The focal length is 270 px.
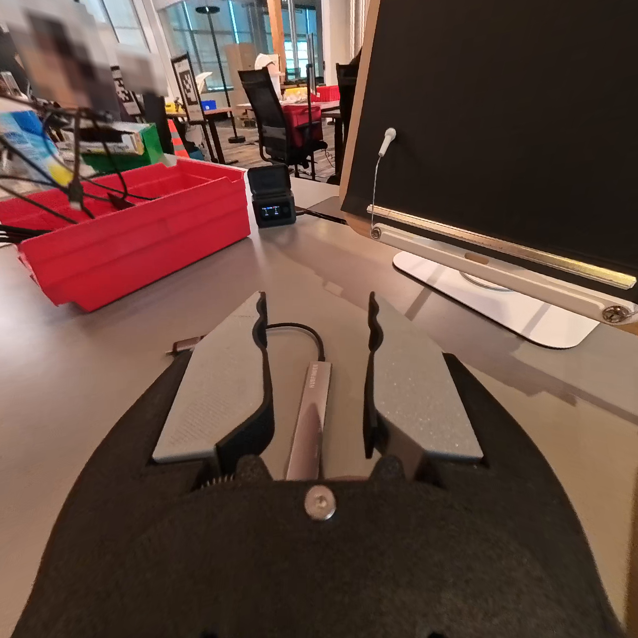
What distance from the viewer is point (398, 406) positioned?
0.239 ft

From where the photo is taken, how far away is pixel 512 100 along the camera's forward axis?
0.192 metres

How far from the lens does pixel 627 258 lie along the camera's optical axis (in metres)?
0.174

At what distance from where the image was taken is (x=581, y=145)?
6.89 inches

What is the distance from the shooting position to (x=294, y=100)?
256.9 cm

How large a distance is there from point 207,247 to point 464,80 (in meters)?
0.366

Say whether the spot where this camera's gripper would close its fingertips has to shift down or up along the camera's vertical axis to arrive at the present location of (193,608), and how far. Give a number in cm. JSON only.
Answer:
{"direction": "down", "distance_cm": 5.6}

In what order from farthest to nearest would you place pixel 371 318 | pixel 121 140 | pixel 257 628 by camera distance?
pixel 121 140 > pixel 371 318 > pixel 257 628

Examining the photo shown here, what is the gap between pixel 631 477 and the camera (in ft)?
0.574

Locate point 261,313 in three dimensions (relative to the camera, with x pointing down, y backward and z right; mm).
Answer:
(-2, -117, -25)

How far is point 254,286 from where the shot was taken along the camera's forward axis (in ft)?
1.195

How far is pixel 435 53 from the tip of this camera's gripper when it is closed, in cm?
22.8

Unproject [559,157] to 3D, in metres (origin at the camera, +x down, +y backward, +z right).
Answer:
(-0.110, -0.183, 0.164)

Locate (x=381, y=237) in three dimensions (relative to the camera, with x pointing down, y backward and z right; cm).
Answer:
(-8.4, -27.3, 6.4)

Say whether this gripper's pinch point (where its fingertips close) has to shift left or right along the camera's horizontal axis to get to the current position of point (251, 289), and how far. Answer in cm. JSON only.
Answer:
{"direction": "left", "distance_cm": 9.1}

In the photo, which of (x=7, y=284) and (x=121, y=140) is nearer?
(x=7, y=284)

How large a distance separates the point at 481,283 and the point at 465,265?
0.400 feet

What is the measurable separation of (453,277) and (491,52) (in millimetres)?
211

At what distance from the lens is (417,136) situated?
24.1 cm

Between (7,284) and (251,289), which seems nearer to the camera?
(251,289)

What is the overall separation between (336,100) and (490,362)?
313.8cm

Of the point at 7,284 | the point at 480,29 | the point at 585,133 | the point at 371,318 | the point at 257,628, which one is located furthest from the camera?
the point at 7,284

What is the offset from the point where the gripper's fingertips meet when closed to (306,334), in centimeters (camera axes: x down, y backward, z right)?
(3.1, -13.8, -1.3)

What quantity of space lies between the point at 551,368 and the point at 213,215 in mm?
449

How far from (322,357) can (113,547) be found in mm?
215

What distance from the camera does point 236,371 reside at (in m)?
0.083

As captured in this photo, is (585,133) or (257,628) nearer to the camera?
(257,628)
